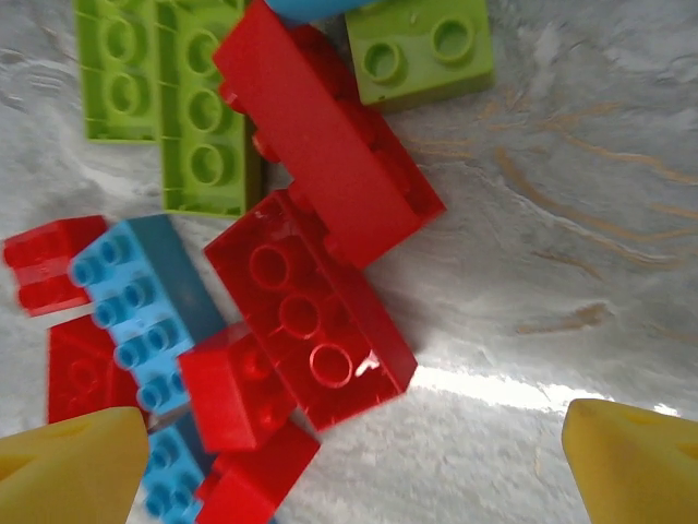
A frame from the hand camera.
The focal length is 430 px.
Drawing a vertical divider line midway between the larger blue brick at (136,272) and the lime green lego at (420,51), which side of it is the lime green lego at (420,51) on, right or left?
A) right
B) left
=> A
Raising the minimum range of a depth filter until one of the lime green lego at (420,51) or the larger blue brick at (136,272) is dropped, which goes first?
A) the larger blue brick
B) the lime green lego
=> B
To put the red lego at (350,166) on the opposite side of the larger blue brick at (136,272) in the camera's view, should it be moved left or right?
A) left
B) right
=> A
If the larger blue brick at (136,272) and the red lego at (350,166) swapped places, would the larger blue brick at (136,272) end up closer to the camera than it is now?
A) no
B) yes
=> B
